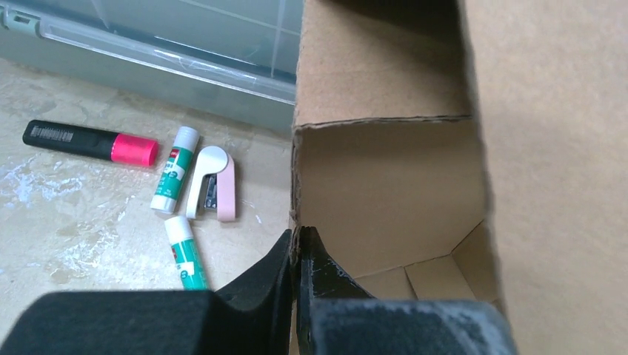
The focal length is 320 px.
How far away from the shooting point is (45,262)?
260 mm

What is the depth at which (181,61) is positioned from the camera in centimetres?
21.4

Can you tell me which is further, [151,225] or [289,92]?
[151,225]

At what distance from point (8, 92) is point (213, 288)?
0.26 m

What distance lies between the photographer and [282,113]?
0.27 m

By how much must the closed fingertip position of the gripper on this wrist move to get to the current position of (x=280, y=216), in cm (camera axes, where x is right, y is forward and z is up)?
(-3.0, 16.4, -1.2)

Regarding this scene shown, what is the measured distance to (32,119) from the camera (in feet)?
0.95

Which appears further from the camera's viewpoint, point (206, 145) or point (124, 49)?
point (206, 145)

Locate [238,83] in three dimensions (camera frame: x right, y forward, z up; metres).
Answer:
(-0.055, 0.220, 0.066)

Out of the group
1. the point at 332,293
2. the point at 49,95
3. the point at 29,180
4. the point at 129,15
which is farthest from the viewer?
the point at 49,95

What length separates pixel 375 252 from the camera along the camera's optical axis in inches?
9.94

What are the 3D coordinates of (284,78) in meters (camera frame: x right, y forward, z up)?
(-0.024, 0.224, 0.070)

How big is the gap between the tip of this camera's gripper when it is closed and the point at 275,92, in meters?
0.12

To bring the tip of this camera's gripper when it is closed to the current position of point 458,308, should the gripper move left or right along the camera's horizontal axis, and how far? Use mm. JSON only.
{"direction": "right", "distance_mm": 22}

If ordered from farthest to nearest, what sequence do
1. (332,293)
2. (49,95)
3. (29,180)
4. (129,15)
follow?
(49,95) > (29,180) > (129,15) > (332,293)

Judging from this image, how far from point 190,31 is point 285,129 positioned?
13.4 centimetres

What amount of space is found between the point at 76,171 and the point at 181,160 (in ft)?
0.31

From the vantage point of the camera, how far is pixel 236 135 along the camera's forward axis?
0.33m

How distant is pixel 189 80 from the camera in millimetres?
247

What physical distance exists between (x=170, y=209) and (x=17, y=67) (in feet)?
0.67

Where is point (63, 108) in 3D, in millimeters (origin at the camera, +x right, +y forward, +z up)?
(-240, 297, 66)

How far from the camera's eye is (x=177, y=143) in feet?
0.96

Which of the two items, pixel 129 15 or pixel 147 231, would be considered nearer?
pixel 129 15

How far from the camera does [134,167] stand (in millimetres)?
296

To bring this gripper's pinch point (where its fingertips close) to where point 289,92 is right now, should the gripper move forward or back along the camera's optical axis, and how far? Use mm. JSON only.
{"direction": "forward", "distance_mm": 77}

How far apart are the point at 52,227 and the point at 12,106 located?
0.399 feet

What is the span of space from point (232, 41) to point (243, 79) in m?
0.03
